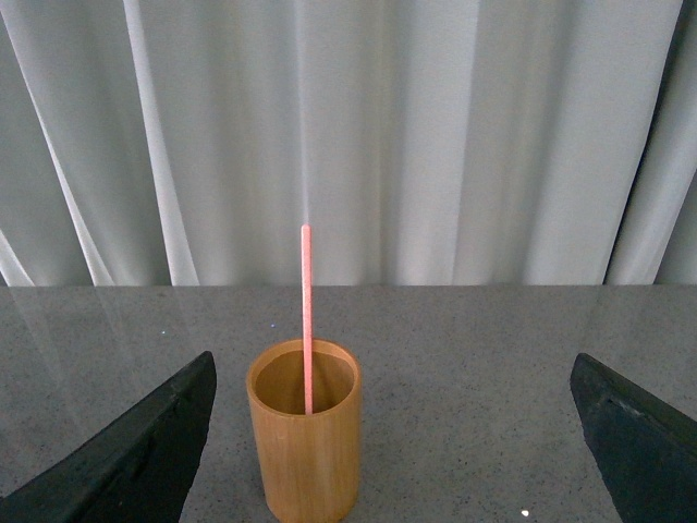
Query: to reach the cup at (308, 452) the gripper should move how much each direction in its frame
Measure in inches. Count right and up and forward as positive.
Result: [-1.4, -7.3, +4.5]
